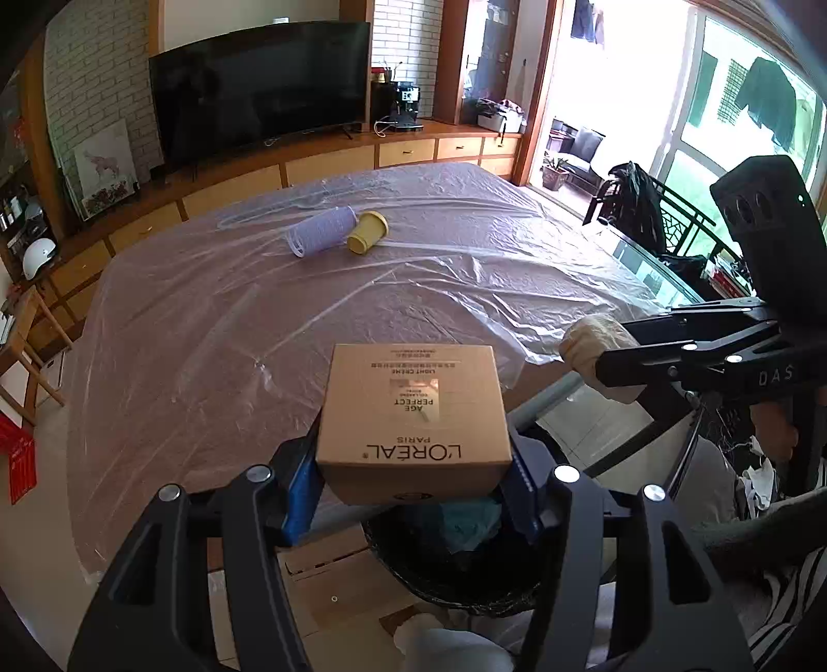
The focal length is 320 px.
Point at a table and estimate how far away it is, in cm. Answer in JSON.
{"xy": [284, 319], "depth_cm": 26.1}
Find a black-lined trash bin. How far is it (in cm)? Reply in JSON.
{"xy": [455, 558], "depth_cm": 31.1}
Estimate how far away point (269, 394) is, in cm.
21.3
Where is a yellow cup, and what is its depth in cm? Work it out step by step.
Location: (367, 238)
Opposite edges: (347, 248), (383, 215)
Apparent size = √((383 - 347)² + (248 - 215)²) = 49 px
True size ≈ 5.2 cm
Depth = focal length · true size / apparent size = 320 · 5.2 / 49 = 34.0 cm
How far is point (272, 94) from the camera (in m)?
1.230
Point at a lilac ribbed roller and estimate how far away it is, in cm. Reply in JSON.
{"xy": [321, 235], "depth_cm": 30.6}
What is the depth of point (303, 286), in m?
0.289
